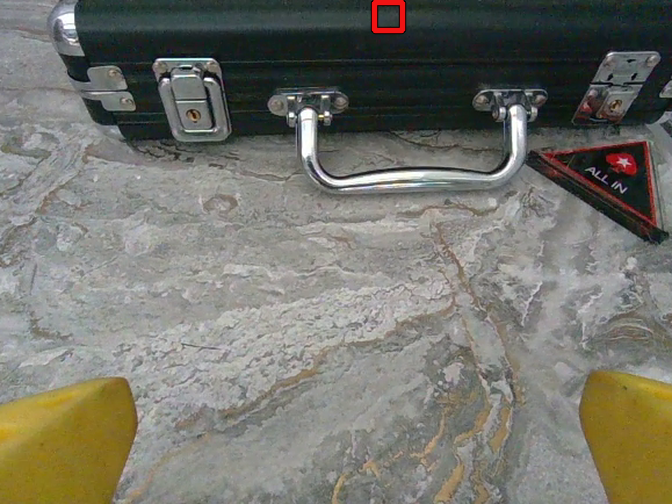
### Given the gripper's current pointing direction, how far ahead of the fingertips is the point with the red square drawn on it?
137 mm

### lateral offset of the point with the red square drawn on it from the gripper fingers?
Right 13 mm

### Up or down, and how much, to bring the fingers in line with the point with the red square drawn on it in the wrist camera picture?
Up 70 mm

